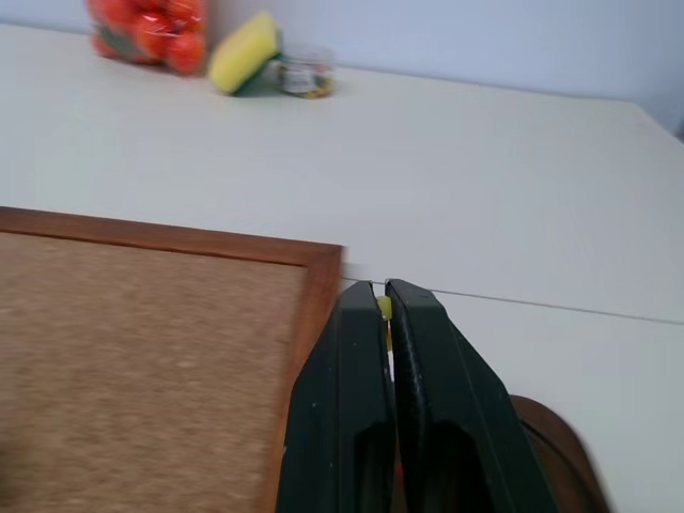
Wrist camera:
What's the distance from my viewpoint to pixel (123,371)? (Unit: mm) 150 mm
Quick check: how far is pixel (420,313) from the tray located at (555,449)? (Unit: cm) 10.4 cm
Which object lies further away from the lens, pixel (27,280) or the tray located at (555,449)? Pixel (27,280)
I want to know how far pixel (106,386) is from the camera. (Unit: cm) 14.5 cm
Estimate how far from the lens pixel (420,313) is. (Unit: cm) 7.7 cm
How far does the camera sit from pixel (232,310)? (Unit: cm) 17.8 cm
